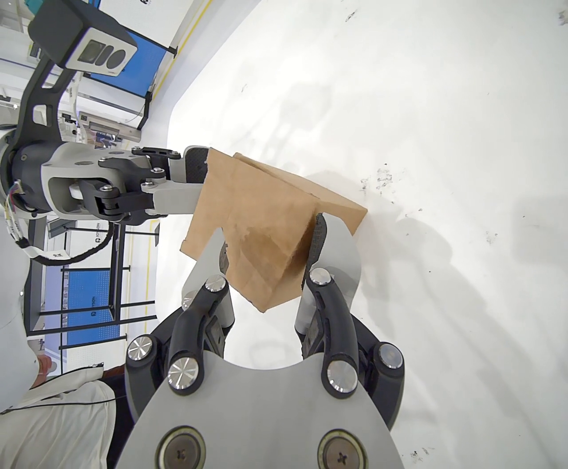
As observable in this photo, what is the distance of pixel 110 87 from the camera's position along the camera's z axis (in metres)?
3.08

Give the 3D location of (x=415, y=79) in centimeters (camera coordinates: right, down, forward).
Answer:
(10.3, -11.1, 15.1)

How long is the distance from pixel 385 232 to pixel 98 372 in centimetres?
119.1

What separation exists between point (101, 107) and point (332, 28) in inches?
173.85

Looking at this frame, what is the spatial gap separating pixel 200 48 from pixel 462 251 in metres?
2.96

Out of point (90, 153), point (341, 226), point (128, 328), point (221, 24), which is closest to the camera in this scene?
point (341, 226)

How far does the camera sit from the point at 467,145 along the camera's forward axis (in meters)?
0.13

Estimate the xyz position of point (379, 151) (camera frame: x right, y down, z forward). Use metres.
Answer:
(0.083, -0.062, 0.171)

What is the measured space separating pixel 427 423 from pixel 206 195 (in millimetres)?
218

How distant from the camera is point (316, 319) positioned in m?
0.08

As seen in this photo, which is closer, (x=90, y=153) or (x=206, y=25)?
(x=90, y=153)

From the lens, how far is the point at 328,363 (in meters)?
0.06

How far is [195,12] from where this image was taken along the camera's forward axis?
2.37 meters

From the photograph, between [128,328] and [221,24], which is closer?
[221,24]

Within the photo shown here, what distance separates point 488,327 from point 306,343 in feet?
0.39

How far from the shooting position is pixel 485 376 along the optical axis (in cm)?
11.4

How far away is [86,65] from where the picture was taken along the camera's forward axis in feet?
0.43

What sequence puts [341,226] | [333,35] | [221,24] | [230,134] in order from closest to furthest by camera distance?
1. [341,226]
2. [333,35]
3. [230,134]
4. [221,24]

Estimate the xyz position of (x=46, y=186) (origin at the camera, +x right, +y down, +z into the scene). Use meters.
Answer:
(-0.153, -0.027, 0.131)

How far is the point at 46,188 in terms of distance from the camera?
0.13 meters

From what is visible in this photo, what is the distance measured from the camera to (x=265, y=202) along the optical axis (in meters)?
0.12

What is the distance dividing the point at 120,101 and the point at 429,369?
4.56 m

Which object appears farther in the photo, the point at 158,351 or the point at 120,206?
the point at 120,206
